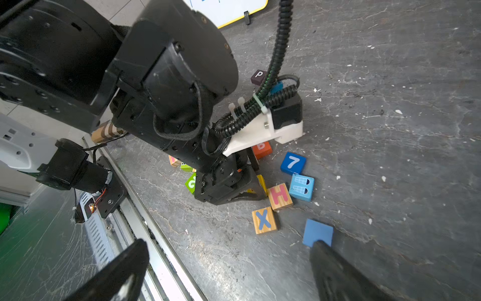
What does the plain wooden block at 278,192 measure across in inches? Tell me briefly.
=> Around 1.1 inches across.
Guess how far the blue cube at 301,187 is from the lens. Give it in inches. Tell me briefly.
=> Looks like 9.3 inches.
